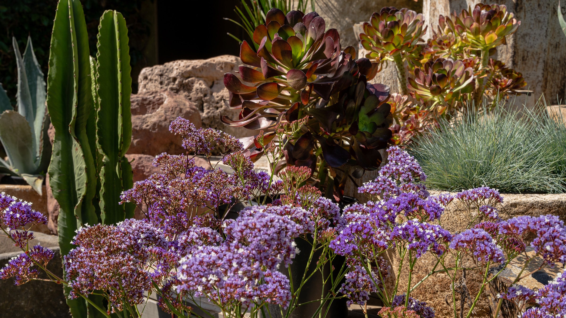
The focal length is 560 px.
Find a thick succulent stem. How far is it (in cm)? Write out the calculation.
Location: (113, 115)
Edge pixels: (113, 12), (115, 222)
Size in pixels = √((115 - 113)² + (222 - 12)²) = 210 px
Actual size ≈ 67.3 cm
Depth = focal length · actual size / size in pixels = 560 · 67.3 / 210 = 179.5 cm
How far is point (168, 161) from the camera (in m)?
1.296
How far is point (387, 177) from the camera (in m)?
1.270
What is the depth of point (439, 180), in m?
1.710
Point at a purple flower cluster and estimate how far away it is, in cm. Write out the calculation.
Location: (243, 261)
Edge pixels: (177, 290), (301, 230)
Size in pixels = √((301 - 177)² + (290 - 230)²) = 138 px
Actual size ≈ 23.2 cm
Depth = focal length · actual size / size in pixels = 560 · 23.2 / 138 = 94.1 cm
